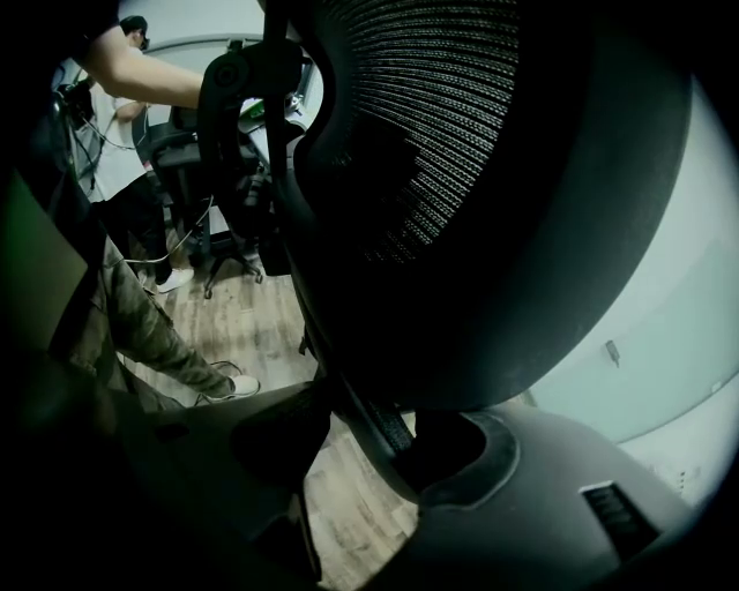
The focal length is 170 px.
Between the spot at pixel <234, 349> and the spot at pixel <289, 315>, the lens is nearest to the spot at pixel <234, 349>.
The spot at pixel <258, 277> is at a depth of 1182 mm.
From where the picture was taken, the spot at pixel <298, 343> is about 1042 mm away.
